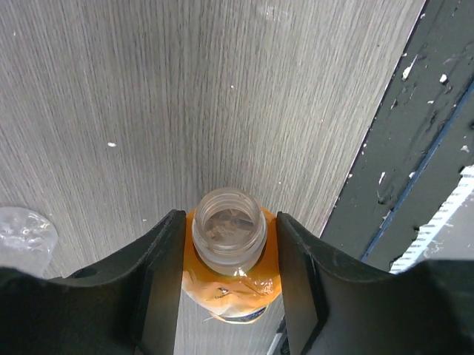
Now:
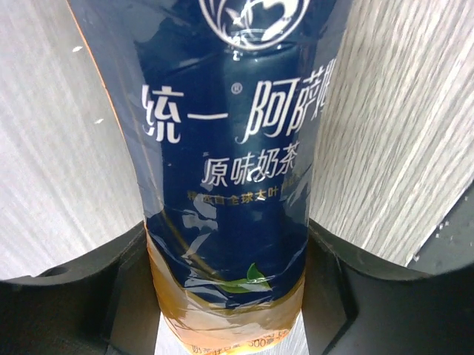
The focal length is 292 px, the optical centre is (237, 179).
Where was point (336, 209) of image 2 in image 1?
hidden
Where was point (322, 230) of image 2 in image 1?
on the gripper
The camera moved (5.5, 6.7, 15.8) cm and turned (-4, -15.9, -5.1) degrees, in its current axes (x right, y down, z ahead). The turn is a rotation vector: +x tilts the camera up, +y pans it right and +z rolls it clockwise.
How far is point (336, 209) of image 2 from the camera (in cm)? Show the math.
In image 1: hidden, so can't triangulate
Depth ≈ 15.3 cm
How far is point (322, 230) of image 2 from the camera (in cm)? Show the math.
In image 1: it moves with the camera, so can't triangulate
Depth ≈ 10.8 cm
